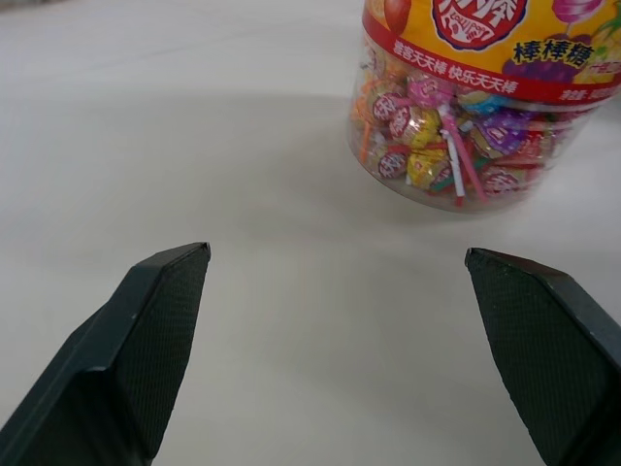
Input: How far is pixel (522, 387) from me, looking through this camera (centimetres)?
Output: around 7.5 centimetres
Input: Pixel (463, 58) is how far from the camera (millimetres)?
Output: around 164 millimetres
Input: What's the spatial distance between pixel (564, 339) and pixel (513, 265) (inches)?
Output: around 0.8 inches
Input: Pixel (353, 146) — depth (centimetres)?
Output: around 24.8 centimetres
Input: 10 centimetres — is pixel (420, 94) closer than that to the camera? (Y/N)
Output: N
